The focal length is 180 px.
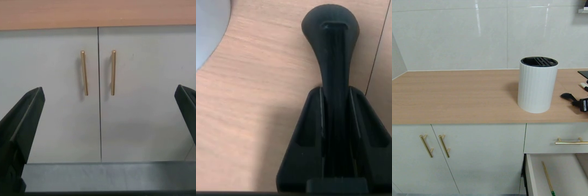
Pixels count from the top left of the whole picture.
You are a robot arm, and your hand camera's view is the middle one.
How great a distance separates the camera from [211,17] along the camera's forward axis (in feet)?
0.524

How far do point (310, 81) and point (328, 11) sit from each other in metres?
0.055

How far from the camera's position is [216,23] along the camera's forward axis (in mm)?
163

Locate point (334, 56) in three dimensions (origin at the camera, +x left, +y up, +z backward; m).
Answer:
(-0.026, 0.026, -0.111)

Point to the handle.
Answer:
[331,37]

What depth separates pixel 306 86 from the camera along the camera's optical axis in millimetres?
133

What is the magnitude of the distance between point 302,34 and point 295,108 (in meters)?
0.063

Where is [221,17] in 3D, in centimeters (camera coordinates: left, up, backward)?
(6.3, 7.1, -16.6)

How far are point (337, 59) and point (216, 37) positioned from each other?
11.1cm

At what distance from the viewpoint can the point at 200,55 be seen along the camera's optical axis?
0.524ft

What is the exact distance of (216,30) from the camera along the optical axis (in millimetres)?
163

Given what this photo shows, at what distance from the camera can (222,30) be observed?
167 millimetres

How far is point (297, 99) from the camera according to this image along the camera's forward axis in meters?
0.132

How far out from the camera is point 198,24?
15.3cm
